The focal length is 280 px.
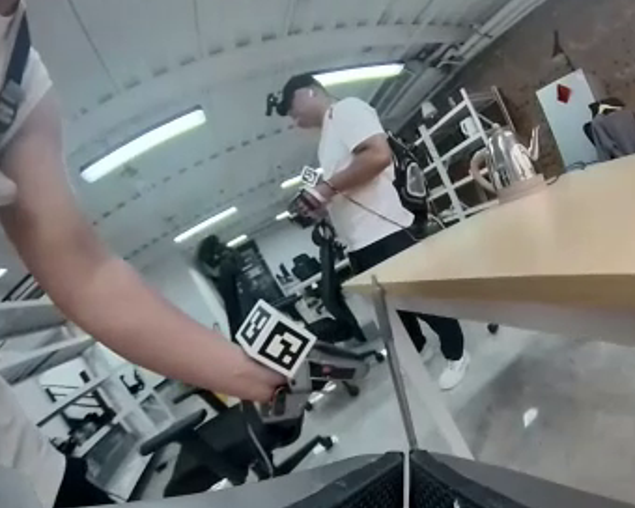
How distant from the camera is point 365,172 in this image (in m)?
1.11

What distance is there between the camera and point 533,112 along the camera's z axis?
2.62 metres

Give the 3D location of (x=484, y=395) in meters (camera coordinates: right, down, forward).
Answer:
(0.706, 0.600, 0.969)

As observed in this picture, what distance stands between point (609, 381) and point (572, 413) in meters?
0.20

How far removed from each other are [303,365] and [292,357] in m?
0.02

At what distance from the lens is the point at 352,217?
48.70 inches

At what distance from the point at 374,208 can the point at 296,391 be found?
95.1 centimetres

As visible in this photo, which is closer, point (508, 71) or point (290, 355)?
point (290, 355)

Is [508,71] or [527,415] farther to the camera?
[508,71]

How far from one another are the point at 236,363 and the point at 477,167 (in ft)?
2.97

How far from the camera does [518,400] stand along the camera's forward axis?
0.81m

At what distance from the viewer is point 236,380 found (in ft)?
1.15

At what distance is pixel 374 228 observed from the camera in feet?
3.95

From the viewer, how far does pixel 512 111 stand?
2872 mm

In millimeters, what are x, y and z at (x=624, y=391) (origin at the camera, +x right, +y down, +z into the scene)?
(993, 412, 499)

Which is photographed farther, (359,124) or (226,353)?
(359,124)

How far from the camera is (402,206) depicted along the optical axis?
1.23 meters

